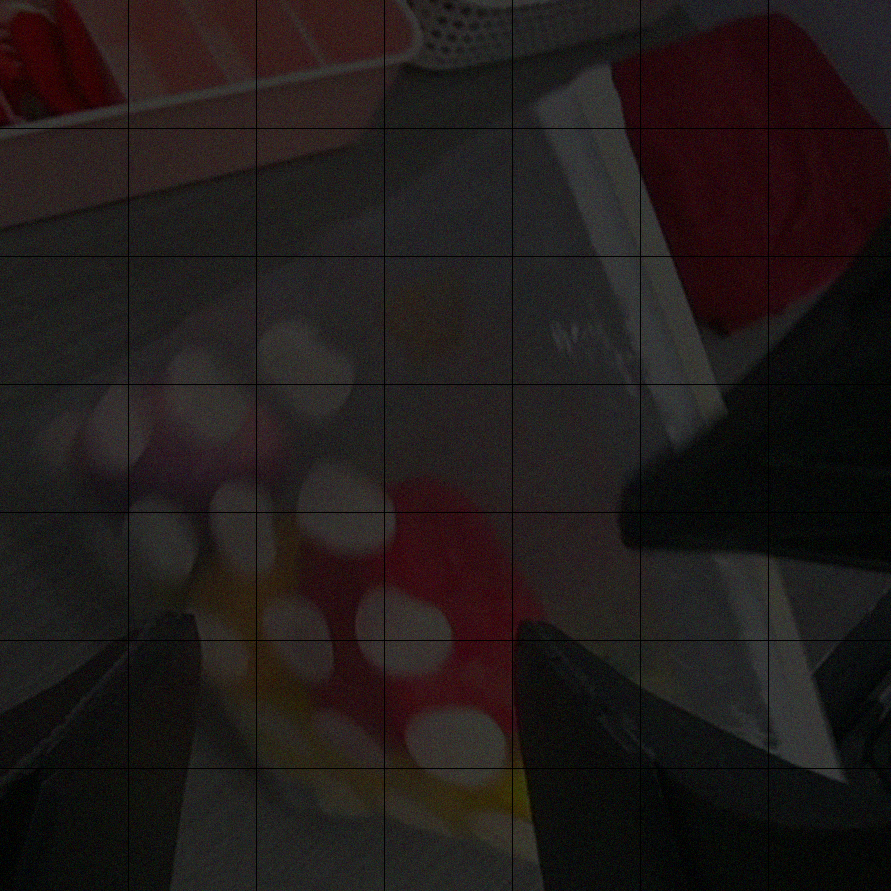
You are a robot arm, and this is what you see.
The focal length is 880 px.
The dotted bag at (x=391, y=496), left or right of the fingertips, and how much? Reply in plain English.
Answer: I'd say 0.009 metres to the right.
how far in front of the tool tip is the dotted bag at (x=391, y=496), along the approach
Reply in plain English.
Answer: 0.084 metres.
